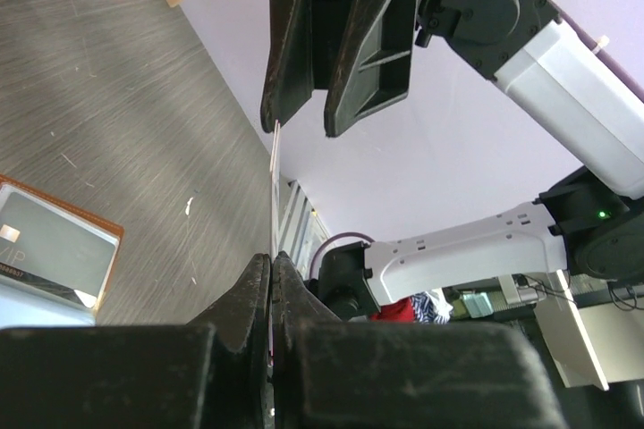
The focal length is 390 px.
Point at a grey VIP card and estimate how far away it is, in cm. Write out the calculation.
Position in the image: (39, 249)
Endpoints: (31, 285), (66, 218)
Apparent span = sqrt((66 - 31)**2 + (285 - 218)**2) = 76 px
True span ~ 5.2 cm
Distance from the camera = focal length * true span / apparent span = 390 * 5.2 / 76 = 26.7 cm
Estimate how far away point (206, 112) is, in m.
0.56
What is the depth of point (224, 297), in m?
0.10
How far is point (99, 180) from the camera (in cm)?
35.1
